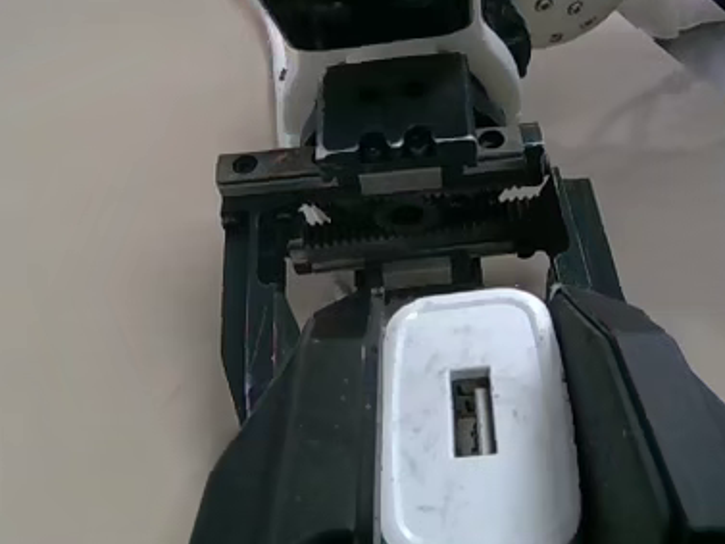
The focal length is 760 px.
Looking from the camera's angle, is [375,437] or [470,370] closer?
[375,437]

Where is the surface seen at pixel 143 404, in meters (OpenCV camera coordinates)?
(-0.061, 0.037, 0.217)

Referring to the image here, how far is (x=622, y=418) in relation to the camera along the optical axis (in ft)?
0.226

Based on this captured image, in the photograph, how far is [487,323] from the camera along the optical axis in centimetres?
9.5

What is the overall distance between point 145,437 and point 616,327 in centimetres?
15.8

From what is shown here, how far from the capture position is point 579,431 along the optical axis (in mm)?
82

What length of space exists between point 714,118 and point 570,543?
243 mm

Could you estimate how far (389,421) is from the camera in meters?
0.086

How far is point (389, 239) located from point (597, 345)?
0.112m

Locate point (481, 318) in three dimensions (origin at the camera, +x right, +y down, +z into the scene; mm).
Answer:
(15, 6, 97)

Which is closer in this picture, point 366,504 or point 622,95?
point 366,504

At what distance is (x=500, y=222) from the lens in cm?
18.6

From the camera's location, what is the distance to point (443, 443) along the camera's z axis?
0.273 ft

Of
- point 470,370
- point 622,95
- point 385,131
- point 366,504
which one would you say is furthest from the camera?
point 622,95

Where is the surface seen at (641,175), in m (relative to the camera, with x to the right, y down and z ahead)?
(0.097, -0.033, 0.258)

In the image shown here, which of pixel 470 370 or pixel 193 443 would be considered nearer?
pixel 470 370

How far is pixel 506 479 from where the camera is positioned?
79 mm

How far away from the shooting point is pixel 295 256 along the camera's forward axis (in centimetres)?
18.8

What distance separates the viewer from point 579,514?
76mm

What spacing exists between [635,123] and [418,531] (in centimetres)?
23.9

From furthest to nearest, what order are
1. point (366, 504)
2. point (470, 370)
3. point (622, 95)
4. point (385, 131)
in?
1. point (622, 95)
2. point (385, 131)
3. point (470, 370)
4. point (366, 504)

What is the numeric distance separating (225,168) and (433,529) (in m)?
0.117

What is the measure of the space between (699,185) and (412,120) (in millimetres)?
133
